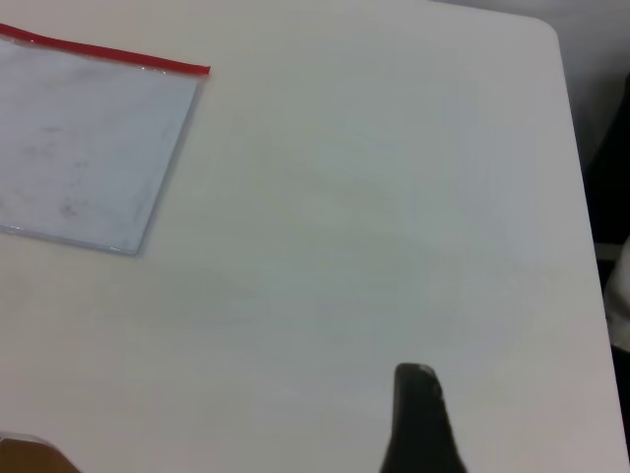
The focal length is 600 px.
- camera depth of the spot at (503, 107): 67.1 cm
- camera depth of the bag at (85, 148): 58.1 cm
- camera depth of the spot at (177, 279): 51.7 cm
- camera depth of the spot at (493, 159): 62.8 cm
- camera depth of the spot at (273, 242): 54.6 cm
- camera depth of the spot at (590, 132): 98.3 cm
